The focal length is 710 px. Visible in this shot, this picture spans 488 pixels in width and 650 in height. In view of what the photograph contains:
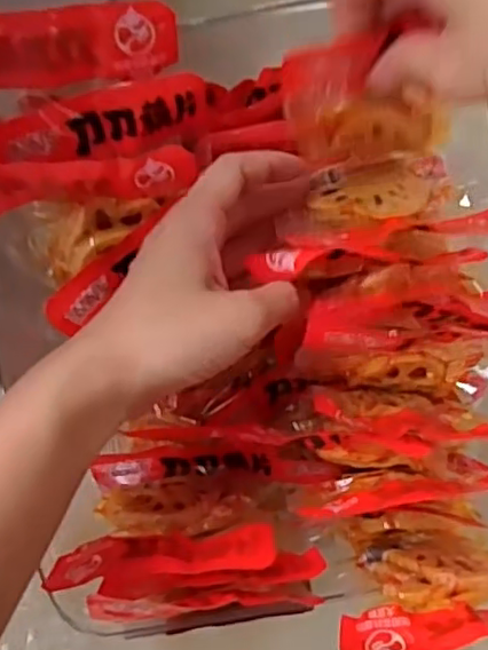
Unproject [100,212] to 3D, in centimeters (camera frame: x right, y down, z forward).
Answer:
(-6.7, -5.2, 35.2)

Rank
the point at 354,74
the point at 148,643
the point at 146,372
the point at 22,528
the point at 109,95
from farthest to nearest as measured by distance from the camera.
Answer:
the point at 148,643 → the point at 109,95 → the point at 354,74 → the point at 146,372 → the point at 22,528

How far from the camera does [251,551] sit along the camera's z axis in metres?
0.32

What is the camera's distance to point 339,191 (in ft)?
1.20

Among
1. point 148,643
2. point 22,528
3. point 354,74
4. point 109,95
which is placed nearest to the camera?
point 22,528

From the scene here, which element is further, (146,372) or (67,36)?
(67,36)

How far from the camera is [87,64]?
34.3cm

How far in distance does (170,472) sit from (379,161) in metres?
0.20

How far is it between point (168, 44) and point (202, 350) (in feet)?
0.51

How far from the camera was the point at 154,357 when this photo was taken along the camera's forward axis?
10.49 inches

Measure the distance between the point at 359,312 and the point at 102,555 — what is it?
0.16m

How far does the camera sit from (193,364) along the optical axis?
273 mm

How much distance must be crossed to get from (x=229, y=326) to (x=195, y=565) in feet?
0.36

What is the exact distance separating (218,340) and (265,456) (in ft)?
0.43

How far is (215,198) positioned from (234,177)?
0.02 meters

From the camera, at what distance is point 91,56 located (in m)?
0.34

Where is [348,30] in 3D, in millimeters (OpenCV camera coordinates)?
(41, -112, 286)

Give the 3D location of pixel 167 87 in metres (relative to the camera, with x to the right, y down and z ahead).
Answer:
(-0.034, -0.107, 0.344)

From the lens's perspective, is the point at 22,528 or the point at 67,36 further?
the point at 67,36

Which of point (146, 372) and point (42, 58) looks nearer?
point (146, 372)

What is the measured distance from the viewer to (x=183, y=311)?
0.906 feet

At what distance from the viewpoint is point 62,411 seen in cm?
25.2

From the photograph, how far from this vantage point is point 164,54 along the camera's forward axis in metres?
0.35
